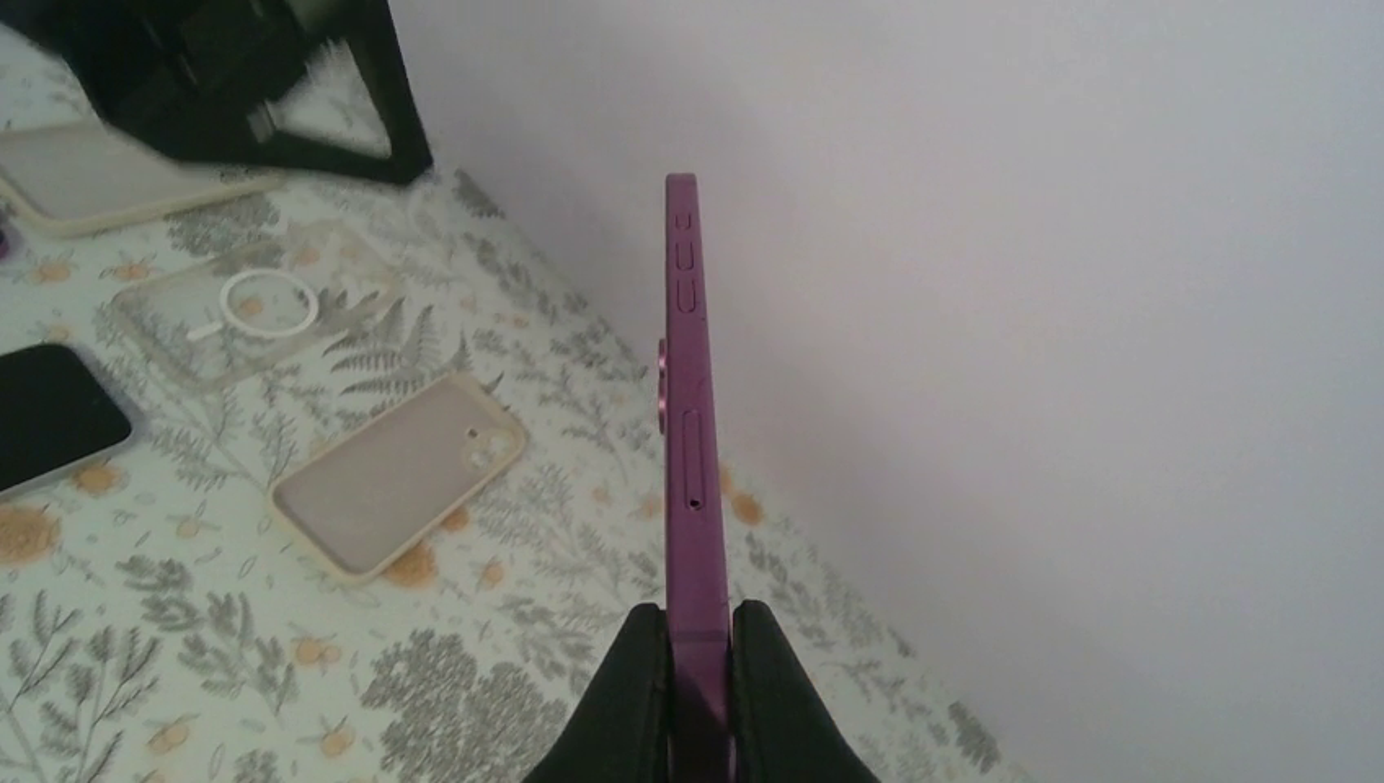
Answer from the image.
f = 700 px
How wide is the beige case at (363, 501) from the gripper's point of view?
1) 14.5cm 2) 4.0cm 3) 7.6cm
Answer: 3)
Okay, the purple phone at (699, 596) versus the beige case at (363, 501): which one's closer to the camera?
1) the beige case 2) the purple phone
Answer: 2)
